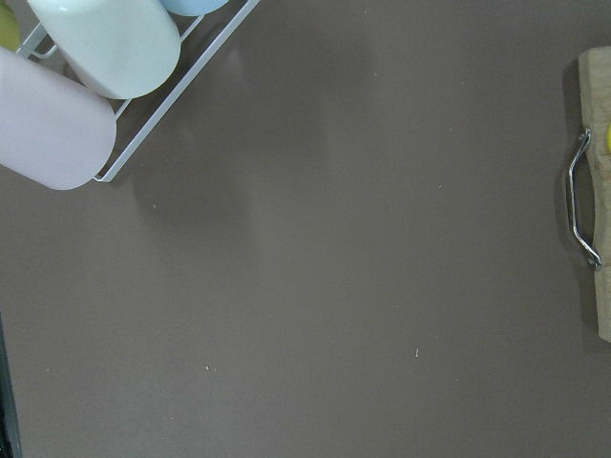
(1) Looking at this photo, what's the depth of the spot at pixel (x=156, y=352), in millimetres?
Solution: 403
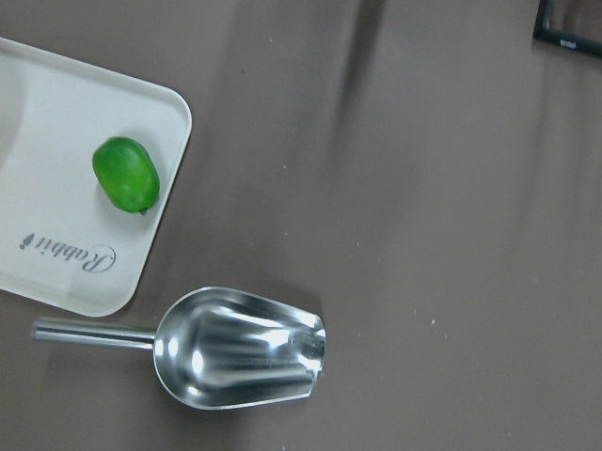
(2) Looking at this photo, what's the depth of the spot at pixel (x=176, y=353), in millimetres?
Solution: 361
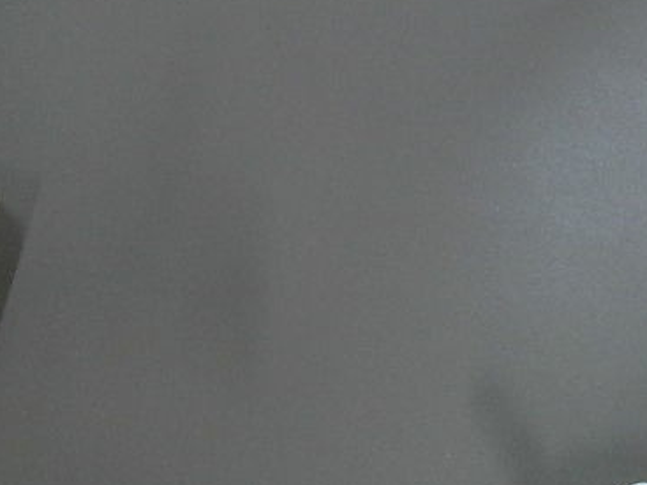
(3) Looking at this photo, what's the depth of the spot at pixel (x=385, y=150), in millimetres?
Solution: 336
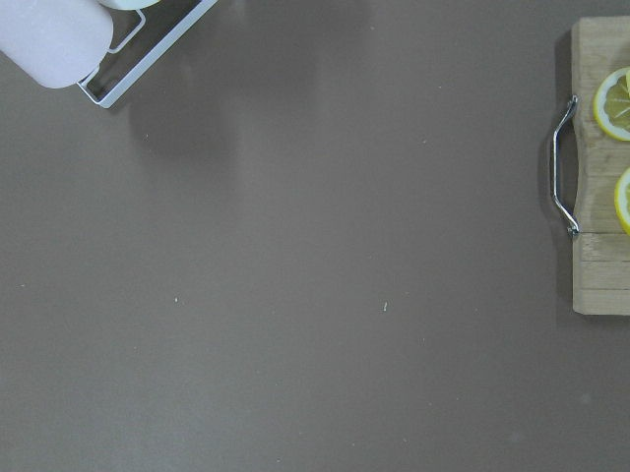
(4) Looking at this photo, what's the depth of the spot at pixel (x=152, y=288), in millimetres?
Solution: 417
